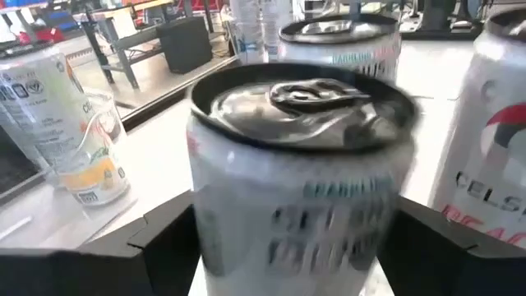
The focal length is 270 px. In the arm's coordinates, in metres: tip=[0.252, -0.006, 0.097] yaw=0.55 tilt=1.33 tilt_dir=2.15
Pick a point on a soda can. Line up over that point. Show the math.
Soda can: pixel (300, 178)
Spot straight below the gripper: (289, 196)
Offset right in the image ≈ 0.003 m
Offset up in the image ≈ -0.037 m (as if seen from straight overhead; perspective puts the point's pixel above the landing spot)
Image right, in the arm's axes = (cos(yaw), sin(yaw)) = (cos(0.55), sin(0.55)) = (0.853, 0.523)
Image up, in the arm's axes = (-sin(yaw), cos(yaw)) = (-0.523, 0.853)
Move = offset right · image right + offset up · image up = 0.003 · (0.853, 0.523) + (-0.037) · (-0.523, 0.853) = (0.022, -0.030) m
New position = tip + move = (0.252, -0.006) + (0.022, -0.030) = (0.274, -0.036) m
Length of the move = √(0.022² + (-0.030)²) = 0.037 m
Lined up to begin with (within 0.02 m)? 0.037 ≥ 0.02, so no
